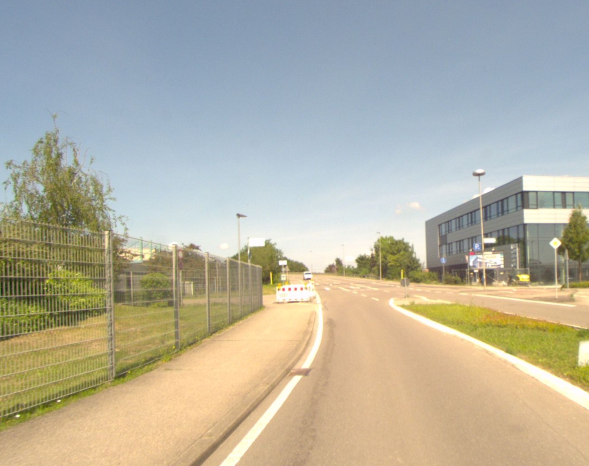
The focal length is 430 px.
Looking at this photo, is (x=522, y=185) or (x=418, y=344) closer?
(x=418, y=344)

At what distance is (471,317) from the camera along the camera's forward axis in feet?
43.2

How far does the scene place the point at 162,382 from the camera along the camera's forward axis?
6829mm

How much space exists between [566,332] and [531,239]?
49.9m

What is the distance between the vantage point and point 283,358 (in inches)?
338

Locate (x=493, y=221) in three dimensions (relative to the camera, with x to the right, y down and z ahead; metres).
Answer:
(30.62, -1.94, 61.79)

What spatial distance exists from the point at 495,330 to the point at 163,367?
8156 millimetres

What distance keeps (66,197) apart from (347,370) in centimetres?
1697

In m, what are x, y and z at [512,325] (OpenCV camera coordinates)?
(6.01, 2.51, 10.76)

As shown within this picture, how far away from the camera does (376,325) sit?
1405cm

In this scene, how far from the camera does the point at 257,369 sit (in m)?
7.68

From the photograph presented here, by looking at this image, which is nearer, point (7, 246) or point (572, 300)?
point (7, 246)

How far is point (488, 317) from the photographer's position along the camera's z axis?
12900mm

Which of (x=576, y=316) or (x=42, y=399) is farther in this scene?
(x=576, y=316)

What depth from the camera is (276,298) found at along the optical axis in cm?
3526

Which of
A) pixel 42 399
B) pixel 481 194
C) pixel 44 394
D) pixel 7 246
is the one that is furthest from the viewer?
pixel 481 194

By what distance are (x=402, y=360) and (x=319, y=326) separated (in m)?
6.49

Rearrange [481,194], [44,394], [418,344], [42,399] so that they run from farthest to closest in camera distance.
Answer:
[481,194] → [418,344] → [44,394] → [42,399]

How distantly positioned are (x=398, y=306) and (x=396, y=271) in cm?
4735

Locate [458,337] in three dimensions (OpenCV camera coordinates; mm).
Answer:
(4283, 2665, 10334)

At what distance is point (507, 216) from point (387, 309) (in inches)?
1811

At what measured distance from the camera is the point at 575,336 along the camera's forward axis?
8642mm

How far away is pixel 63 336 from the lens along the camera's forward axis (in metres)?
10.6
